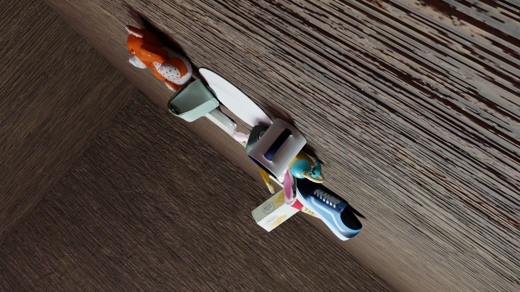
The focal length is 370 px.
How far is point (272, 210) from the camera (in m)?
1.288
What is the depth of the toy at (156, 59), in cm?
87.4
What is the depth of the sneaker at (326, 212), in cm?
107.2
